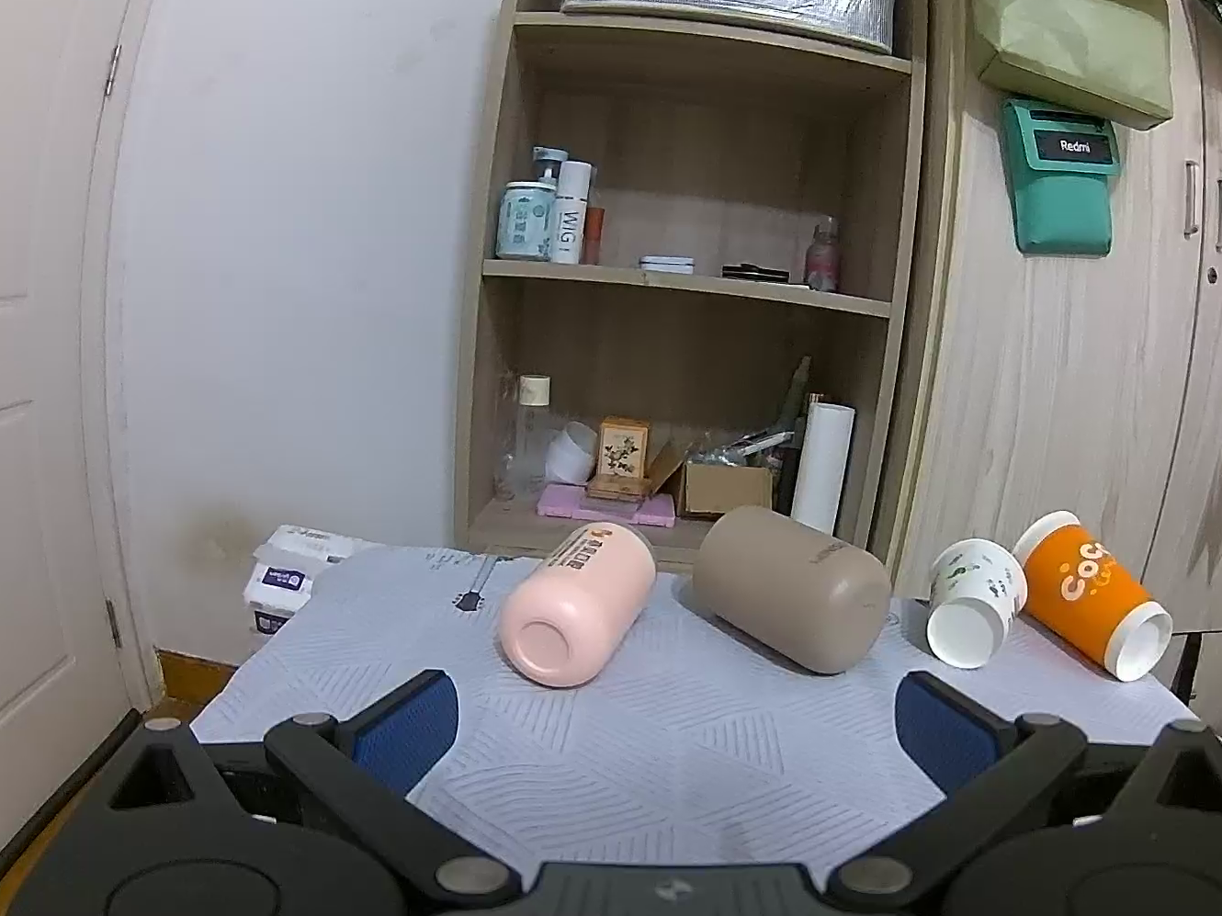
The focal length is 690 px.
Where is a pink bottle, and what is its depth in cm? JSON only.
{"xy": [566, 618], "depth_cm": 32.1}
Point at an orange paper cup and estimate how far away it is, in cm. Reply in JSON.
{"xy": [1086, 598], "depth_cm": 41.9}
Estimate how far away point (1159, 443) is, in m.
0.697
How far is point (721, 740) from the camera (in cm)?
31.5
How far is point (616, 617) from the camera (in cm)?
34.9
